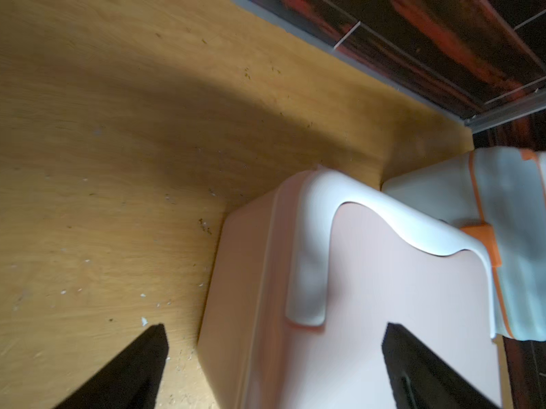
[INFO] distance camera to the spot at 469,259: 18.9 cm.
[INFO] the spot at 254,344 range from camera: 11.5 cm.
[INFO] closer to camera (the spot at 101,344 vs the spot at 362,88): The spot at 101,344.
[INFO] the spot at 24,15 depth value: 19.3 cm.
